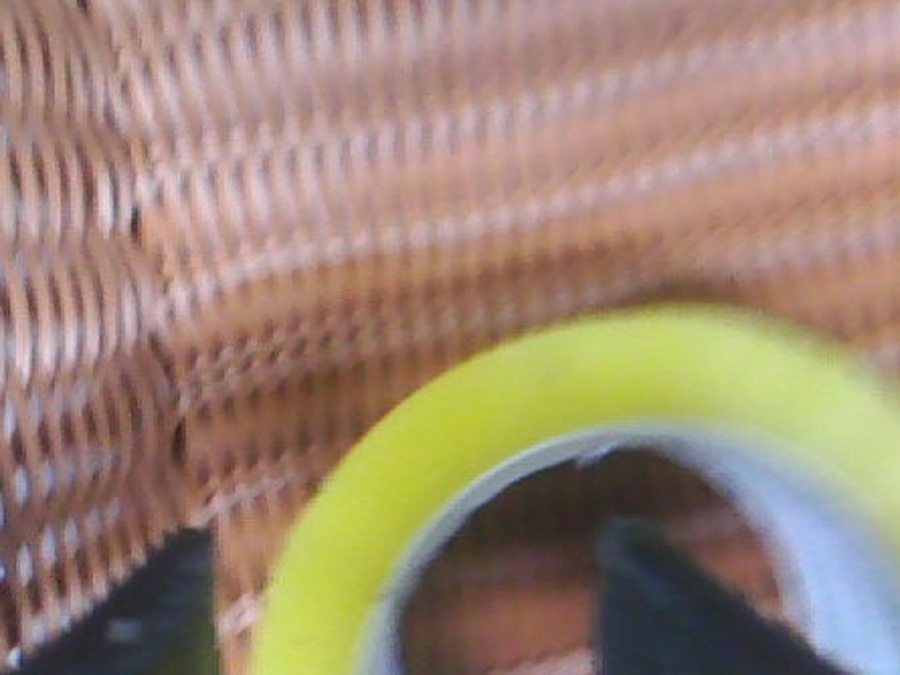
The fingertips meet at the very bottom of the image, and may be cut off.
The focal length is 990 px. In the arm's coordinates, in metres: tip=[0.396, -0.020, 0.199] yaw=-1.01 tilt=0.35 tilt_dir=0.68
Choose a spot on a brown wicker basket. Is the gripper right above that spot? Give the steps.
Brown wicker basket: pixel (132, 199)
Where the gripper would land: (401, 594)
Gap right in the image ≈ -0.055 m
Gap up in the image ≈ 0.061 m
Image right, in the arm's axes = (cos(yaw), sin(yaw)) = (cos(-1.01), sin(-1.01)) = (0.532, -0.847)
Image up, in the arm's axes = (-sin(yaw), cos(yaw)) = (0.847, 0.532)
Move = gap right × image right + gap up × image up = -0.055 × (0.532, -0.847) + 0.061 × (0.847, 0.532) = (0.022, 0.079) m
New position = tip + move = (0.396, -0.020) + (0.022, 0.079) = (0.418, 0.059) m
Distance to move = √(0.022² + 0.079²) = 0.082 m
Lined up (within 0.02 m)? 0.082 ≥ 0.02, so no
